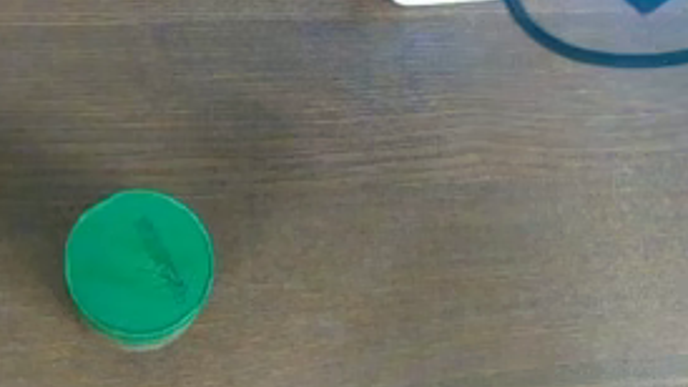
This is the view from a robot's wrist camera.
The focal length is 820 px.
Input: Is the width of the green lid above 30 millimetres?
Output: Yep.
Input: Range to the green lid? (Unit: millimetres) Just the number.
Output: 363
